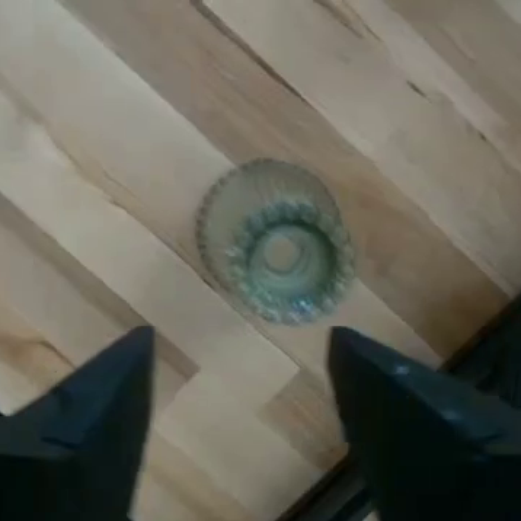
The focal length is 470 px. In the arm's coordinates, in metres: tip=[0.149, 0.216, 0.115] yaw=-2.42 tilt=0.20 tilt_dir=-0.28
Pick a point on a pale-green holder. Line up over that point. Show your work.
Pale-green holder: pixel (277, 261)
Spot straight below the gripper: (255, 249)
Gap right in the picture ≈ 0.011 m
Gap up in the picture ≈ -0.006 m
Picture right, in the arm's axes = (cos(yaw), sin(yaw)) = (cos(-2.42), sin(-2.42)) = (-0.751, -0.661)
Picture up, in the arm's axes = (-sin(yaw), cos(yaw)) = (0.661, -0.751)
Move = gap right × picture right + gap up × picture up = 0.011 × (-0.751, -0.661) + (-0.006) × (0.661, -0.751) = (-0.012, -0.003) m
Goal = tip + move = (0.149, 0.216) + (-0.012, -0.003) = (0.137, 0.213) m
Distance to move = √((-0.012)² + (-0.003)²) = 0.012 m
Lined up already (within 0.02 m)? 0.012 < 0.02, so yes
